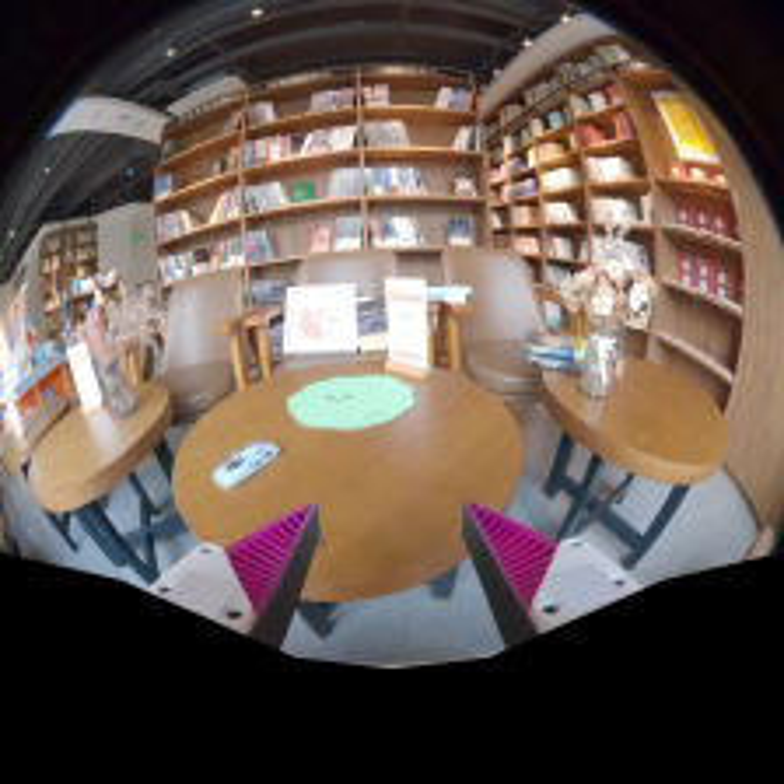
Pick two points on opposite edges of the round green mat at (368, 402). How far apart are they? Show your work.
True size ≈ 25.2 cm
Edge pixels: (288, 402), (414, 402)
Apparent size = 414 − 288 = 126 px
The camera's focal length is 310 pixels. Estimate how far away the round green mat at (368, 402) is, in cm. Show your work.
Depth = focal length × true size ÷ apparent size = 310 × 25.2 ÷ 126 = 62.0 cm
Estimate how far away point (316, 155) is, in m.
1.590
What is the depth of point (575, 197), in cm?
210.6
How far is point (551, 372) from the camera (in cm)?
69.1
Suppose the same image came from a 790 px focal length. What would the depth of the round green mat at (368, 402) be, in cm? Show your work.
Depth = focal length × true size ÷ apparent size = 790 × 25.2 ÷ 126 = 158.0 cm
